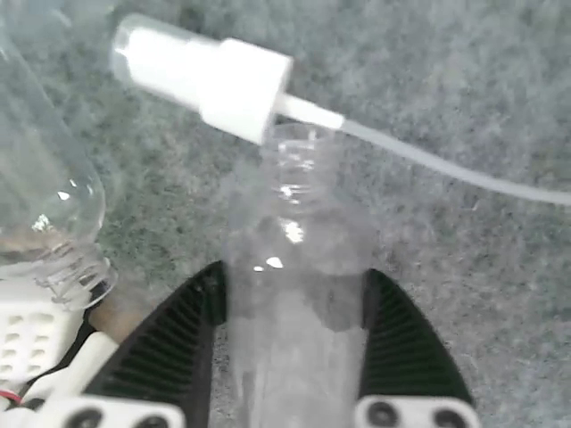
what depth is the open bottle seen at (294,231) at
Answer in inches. The open bottle seen at (294,231) sits about 4.7 inches away.
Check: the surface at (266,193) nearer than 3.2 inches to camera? nope
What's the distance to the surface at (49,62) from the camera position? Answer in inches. About 4.5 inches from the camera.
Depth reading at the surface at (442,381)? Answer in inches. Looks like 3.3 inches.
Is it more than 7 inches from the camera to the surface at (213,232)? nope
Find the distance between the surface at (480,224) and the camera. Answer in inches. 5.2 inches from the camera.
